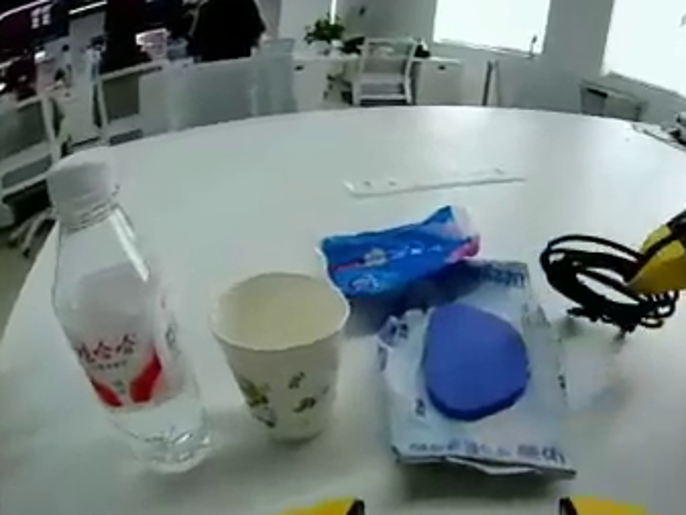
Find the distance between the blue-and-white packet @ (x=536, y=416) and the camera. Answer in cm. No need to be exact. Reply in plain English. Relative to the camera, the blue-and-white packet @ (x=536, y=416) sits at a depth of 24 centimeters.
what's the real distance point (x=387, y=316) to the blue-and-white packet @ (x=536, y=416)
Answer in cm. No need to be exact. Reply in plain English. A string stretched from point (x=387, y=316) to the blue-and-white packet @ (x=536, y=416) would measure 14 centimeters.
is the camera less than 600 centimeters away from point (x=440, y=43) Yes.
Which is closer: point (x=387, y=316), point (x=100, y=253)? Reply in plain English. In the comparison between point (x=387, y=316) and point (x=100, y=253), the closer to the camera is point (x=100, y=253).
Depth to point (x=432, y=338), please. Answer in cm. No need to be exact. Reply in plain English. Looking through the camera, point (x=432, y=338) is about 30 centimeters away.
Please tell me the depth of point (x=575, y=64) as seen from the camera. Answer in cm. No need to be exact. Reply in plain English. Point (x=575, y=64) sits 270 centimeters from the camera.
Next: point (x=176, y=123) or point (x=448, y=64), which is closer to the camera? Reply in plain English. For point (x=176, y=123) versus point (x=448, y=64), closer to the camera is point (x=176, y=123).
